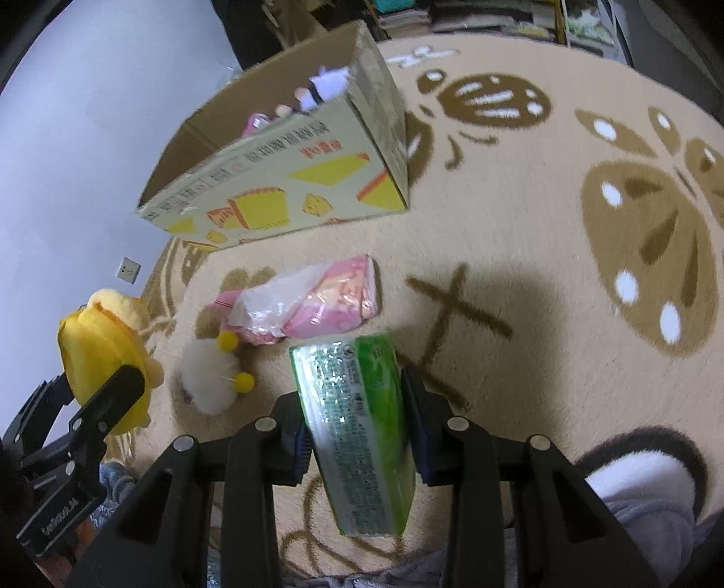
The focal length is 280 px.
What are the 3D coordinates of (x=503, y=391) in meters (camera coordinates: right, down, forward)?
(0.081, 0.052, 0.138)

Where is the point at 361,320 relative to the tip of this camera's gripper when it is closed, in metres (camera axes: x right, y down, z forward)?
(-0.001, -0.024, 0.047)

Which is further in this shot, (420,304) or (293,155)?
(420,304)

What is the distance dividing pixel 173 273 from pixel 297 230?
0.23 m

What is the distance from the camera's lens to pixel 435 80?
0.783 ft

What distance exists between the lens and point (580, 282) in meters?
0.13

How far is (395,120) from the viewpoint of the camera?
18.8cm

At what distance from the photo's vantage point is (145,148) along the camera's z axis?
704mm

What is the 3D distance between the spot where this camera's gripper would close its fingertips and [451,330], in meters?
0.07

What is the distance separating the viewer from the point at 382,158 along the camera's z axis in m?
0.15

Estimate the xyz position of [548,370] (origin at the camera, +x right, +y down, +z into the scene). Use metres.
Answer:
(0.107, 0.040, 0.130)

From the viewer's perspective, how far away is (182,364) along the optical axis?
0.616ft

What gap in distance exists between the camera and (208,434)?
0.21m

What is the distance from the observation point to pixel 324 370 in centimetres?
7.6

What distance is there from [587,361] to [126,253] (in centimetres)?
127.9

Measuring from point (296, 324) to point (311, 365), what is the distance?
0.11 metres

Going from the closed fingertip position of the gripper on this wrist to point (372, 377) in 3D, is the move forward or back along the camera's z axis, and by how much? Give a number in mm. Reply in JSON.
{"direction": "back", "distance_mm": 54}

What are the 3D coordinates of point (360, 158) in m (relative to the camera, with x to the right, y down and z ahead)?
(0.000, -0.084, 0.150)

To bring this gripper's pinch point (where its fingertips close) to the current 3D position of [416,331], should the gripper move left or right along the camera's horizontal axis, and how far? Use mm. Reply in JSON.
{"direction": "right", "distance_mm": 33}

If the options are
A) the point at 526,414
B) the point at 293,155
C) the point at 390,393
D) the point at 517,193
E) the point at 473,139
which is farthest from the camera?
the point at 473,139

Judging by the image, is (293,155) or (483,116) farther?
(483,116)

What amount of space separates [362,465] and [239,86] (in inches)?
12.90

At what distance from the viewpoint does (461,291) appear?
16.7 centimetres

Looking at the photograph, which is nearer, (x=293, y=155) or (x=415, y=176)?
(x=293, y=155)

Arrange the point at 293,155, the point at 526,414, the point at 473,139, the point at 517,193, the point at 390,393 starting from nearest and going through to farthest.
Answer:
the point at 390,393 → the point at 526,414 → the point at 293,155 → the point at 517,193 → the point at 473,139

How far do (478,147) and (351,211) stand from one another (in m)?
0.12

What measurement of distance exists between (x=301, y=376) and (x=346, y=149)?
127 mm
